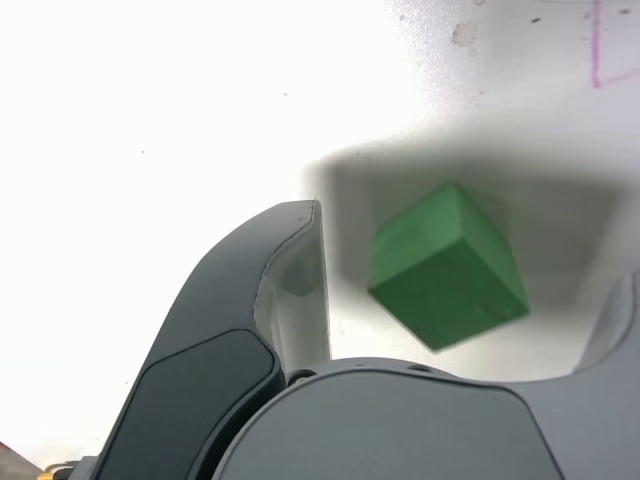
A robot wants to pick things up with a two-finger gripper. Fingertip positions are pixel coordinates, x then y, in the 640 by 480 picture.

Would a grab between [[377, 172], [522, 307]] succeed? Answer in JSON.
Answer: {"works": true}

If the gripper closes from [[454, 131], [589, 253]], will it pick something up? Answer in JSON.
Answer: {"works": false, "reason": "slips"}

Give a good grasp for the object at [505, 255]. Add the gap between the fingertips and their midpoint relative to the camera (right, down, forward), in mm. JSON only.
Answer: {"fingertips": [[359, 285], [541, 202]], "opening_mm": 81, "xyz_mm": [50, 3, 159]}

